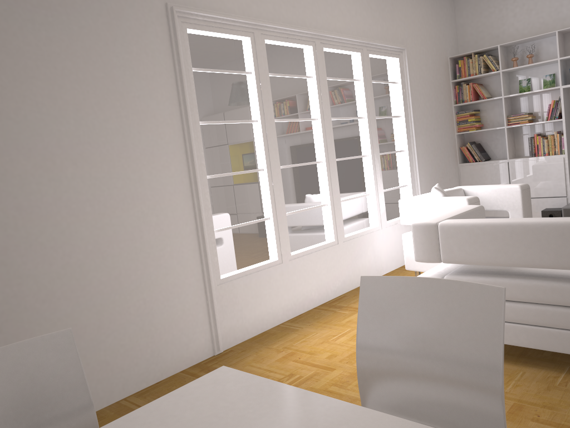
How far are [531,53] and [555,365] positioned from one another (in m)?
4.75

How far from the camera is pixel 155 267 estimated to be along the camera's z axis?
3.29 metres

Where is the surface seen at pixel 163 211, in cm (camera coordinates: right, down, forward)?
(-82, 5, 335)

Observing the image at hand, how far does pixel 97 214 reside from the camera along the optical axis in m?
3.00

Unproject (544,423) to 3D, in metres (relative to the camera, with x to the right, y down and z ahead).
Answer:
(1.20, 1.02, 2.28)

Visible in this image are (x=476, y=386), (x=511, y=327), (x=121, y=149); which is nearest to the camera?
(x=476, y=386)

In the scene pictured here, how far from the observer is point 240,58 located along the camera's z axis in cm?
398

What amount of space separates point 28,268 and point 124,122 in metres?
1.05

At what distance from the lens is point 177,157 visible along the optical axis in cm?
345

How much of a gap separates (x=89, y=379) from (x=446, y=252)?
2.29 meters

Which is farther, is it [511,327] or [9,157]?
[511,327]

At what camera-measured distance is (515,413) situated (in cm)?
240

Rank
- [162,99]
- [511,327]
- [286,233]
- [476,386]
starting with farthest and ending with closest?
[286,233] > [162,99] > [511,327] > [476,386]

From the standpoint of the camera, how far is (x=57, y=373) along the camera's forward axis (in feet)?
4.68

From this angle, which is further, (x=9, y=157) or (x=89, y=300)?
(x=89, y=300)

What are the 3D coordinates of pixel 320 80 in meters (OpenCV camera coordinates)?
(0.33, -1.16, 4.65)

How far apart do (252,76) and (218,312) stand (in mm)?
1910

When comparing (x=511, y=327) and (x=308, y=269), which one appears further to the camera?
(x=308, y=269)

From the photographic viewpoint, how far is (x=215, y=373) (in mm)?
1521

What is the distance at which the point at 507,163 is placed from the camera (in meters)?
6.40

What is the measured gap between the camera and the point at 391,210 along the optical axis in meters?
5.61

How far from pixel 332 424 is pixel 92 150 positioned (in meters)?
2.40

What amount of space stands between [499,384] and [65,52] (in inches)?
110
